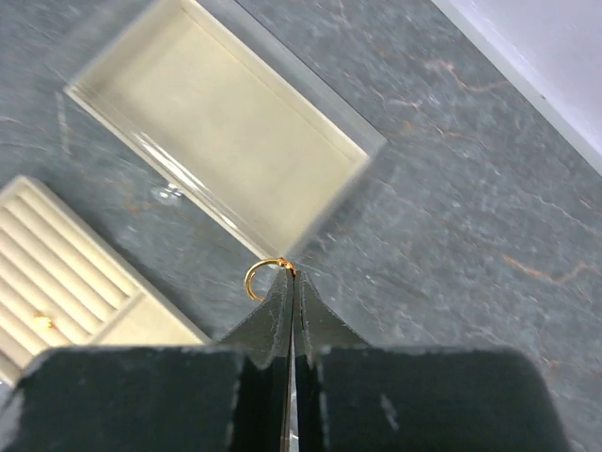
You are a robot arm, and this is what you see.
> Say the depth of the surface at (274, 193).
0.343 m.
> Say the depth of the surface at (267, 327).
0.089 m.
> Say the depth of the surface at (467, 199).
0.418 m.
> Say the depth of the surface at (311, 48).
0.402 m.
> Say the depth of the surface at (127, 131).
0.310 m.
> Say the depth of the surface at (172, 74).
0.336 m.
